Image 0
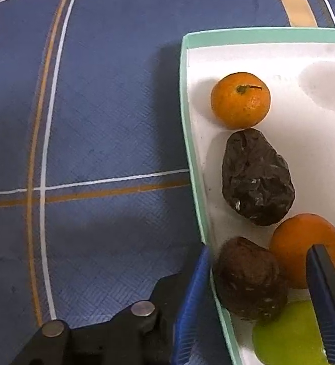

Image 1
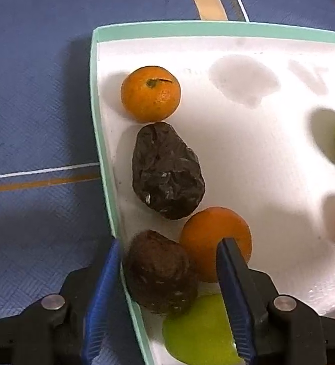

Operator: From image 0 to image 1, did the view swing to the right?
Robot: yes
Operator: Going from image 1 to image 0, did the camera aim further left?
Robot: yes
